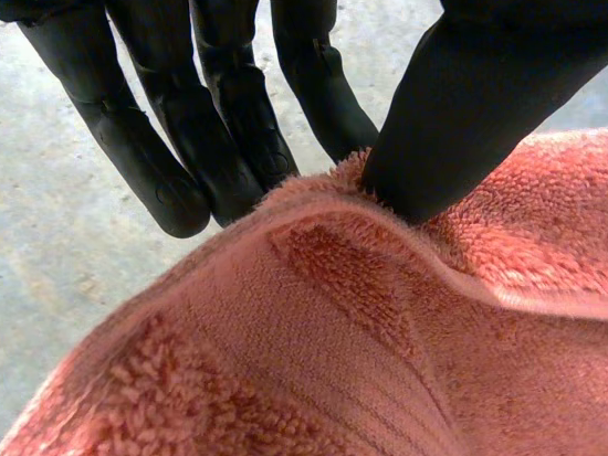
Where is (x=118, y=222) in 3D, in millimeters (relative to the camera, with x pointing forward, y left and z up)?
(638, 277, 8)

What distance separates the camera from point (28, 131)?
1.983 feet

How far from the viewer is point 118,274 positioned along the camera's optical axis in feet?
2.079

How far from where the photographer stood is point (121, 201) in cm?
63.9

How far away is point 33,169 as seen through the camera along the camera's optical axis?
1.984 ft

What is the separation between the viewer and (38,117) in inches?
23.95

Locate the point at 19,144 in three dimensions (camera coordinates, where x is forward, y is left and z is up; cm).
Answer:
(60.0, 40.5, 12.0)

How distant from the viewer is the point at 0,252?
1.928ft

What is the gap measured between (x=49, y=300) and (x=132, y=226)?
156 millimetres

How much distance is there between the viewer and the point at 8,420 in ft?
1.901

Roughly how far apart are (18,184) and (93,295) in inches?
7.44

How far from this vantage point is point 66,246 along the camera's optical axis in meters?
0.615

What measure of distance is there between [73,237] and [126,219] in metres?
0.079

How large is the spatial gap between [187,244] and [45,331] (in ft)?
0.767

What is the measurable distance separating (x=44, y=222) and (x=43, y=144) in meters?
0.113

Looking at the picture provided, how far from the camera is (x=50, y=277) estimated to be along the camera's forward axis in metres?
0.606

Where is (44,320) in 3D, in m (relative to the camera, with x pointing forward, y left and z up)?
(0.600, 0.370, -0.133)
